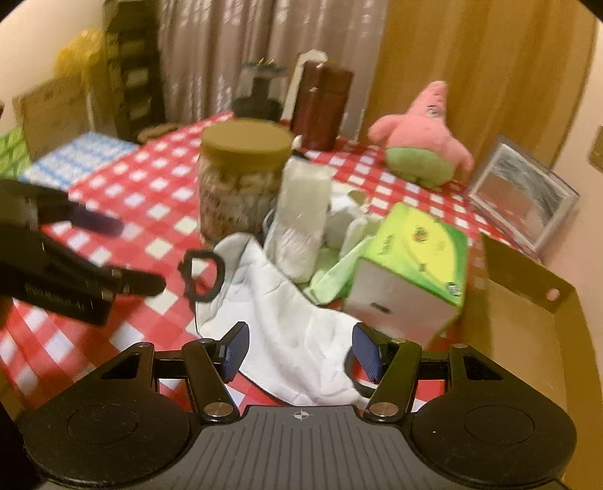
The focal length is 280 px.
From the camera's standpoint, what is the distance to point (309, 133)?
0.57m

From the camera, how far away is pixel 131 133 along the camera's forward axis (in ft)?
5.81

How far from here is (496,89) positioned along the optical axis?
0.45 m

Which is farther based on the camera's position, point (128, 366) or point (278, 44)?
point (278, 44)

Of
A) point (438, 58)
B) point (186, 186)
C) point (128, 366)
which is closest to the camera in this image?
point (128, 366)

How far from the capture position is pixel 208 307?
25.3 centimetres

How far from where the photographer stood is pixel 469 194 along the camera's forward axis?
526 mm

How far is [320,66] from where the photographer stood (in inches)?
18.88

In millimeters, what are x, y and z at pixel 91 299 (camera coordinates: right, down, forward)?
(-118, 23, 125)

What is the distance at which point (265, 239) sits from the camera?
273mm

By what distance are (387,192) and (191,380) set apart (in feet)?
1.63

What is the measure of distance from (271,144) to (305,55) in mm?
1220

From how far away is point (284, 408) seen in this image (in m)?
0.06

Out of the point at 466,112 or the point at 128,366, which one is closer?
the point at 128,366

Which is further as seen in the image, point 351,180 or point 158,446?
point 351,180

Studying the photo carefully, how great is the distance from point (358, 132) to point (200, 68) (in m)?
1.57

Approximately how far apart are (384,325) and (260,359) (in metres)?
0.12

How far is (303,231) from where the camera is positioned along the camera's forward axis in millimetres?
272

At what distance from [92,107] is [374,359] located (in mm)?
2226

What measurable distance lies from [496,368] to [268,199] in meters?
0.24

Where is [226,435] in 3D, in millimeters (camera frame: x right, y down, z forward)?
(-16, 38, 51)

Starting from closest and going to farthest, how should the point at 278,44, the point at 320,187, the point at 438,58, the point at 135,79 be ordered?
the point at 320,187
the point at 438,58
the point at 278,44
the point at 135,79

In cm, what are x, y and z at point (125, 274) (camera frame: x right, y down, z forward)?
(-11.2, 1.0, 15.5)
